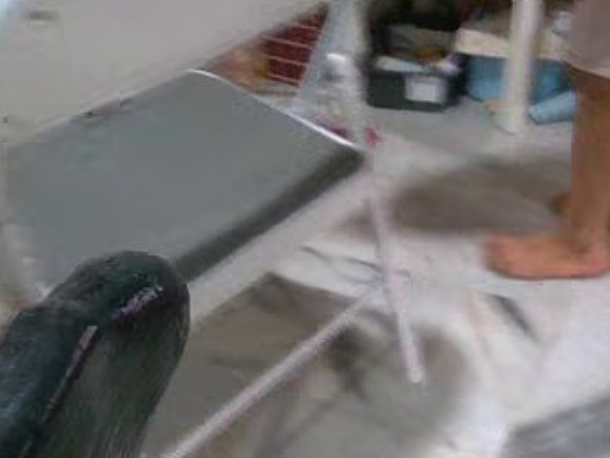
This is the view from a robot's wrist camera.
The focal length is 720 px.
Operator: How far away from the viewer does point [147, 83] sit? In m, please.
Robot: The depth is 0.579 m.
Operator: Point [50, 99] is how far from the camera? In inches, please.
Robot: About 20.3 in.
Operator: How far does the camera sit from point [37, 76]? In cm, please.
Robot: Its depth is about 49.1 cm.
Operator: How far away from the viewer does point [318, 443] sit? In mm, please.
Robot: Its depth is about 950 mm.
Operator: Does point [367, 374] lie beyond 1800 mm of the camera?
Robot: No
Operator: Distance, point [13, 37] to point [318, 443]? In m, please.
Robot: Looks like 0.669 m.
